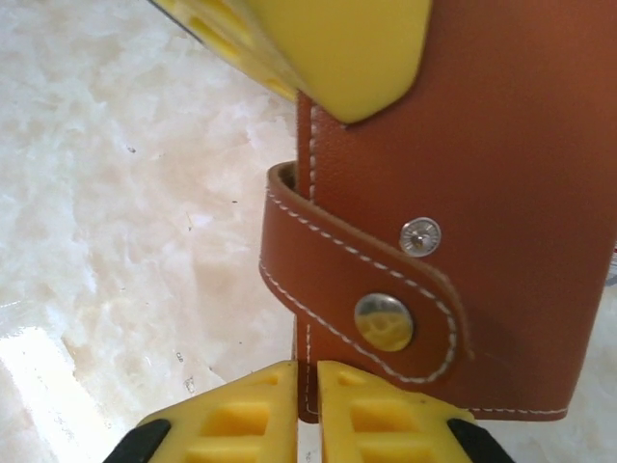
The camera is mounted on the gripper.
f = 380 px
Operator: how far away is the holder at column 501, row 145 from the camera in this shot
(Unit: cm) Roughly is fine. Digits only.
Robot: 7
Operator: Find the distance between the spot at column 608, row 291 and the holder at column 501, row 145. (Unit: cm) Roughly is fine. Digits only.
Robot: 24
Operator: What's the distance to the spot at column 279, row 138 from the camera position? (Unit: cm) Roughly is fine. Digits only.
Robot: 26
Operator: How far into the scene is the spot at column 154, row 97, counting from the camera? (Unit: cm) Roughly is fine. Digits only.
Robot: 27
